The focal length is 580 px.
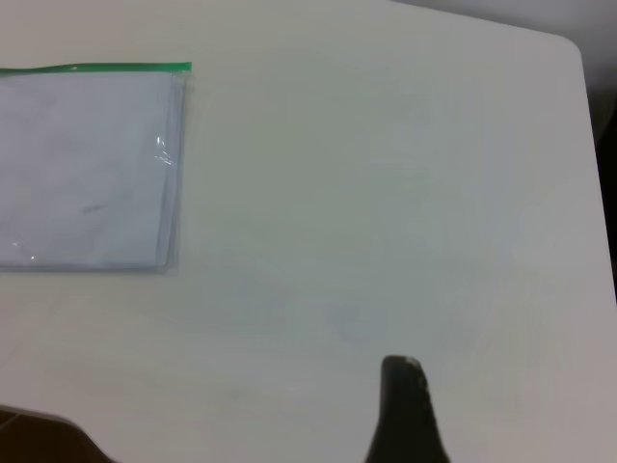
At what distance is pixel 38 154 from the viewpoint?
0.54 m

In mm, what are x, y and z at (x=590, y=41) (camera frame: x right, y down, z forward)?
(344, -233, 708)

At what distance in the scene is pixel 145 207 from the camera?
1.726 feet

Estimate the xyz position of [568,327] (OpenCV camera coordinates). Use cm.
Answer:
(22.8, 7.8, 50.8)

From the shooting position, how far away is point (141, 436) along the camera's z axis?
427 millimetres

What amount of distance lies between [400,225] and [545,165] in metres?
0.17

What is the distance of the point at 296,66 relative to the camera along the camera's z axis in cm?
63.0

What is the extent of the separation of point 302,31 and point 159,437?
45.1cm

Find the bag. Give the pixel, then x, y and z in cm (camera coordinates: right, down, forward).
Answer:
(86,164), at (-20.0, -6.6, 54.4)

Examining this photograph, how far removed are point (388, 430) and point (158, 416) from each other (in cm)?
37.4

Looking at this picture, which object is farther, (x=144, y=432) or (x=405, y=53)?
(x=405, y=53)

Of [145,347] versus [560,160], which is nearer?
[145,347]

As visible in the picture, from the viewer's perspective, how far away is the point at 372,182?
1.846 feet

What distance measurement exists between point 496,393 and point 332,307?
14.6 cm

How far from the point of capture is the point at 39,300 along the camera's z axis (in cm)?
47.0

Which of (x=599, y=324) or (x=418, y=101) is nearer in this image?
(x=599, y=324)

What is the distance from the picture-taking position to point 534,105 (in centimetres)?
63.7

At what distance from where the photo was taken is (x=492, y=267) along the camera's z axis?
52.9 centimetres
